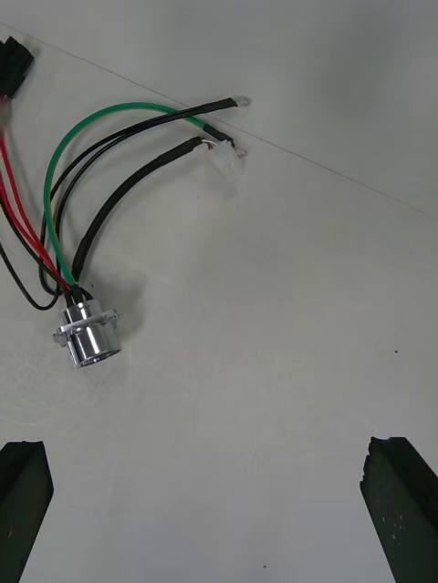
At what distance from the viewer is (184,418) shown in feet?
0.714

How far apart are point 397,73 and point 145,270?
0.175m

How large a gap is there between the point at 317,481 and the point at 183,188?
0.664ft

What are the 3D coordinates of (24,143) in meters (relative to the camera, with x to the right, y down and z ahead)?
(-0.101, -0.077, 0.187)

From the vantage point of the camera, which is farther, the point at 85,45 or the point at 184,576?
the point at 184,576

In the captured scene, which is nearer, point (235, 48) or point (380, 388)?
point (235, 48)

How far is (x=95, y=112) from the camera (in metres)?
0.186

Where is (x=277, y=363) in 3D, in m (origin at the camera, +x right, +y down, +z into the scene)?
(0.037, 0.044, 0.216)

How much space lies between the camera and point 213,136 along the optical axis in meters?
0.191

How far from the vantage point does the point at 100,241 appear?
0.197m

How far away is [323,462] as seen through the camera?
22.9cm

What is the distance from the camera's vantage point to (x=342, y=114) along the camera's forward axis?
0.636 feet

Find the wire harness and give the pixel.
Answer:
(76, 263)

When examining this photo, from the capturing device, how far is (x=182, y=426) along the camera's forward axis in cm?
21.8

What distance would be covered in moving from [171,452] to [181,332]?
0.077m

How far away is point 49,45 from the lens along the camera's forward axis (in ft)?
0.588

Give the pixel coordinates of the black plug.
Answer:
(13, 64)

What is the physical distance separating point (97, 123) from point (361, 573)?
33.4cm

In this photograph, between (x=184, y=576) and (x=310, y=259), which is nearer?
(x=310, y=259)
